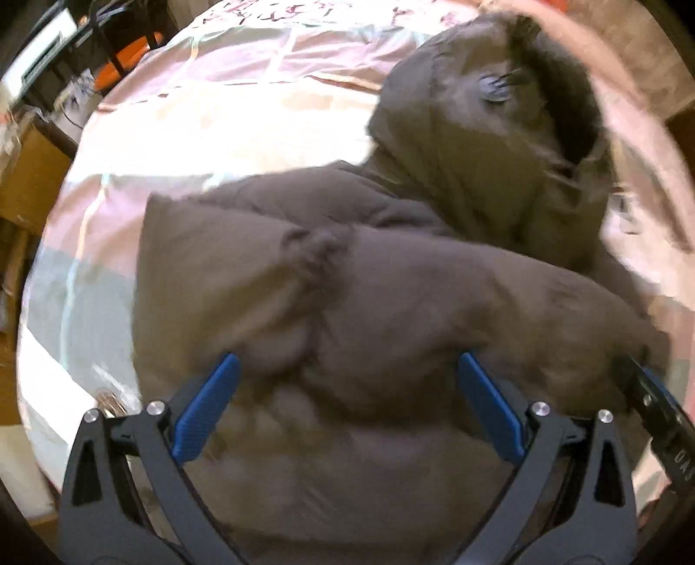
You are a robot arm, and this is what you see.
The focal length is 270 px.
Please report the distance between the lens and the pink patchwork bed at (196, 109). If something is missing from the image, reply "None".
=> About 26.8 cm
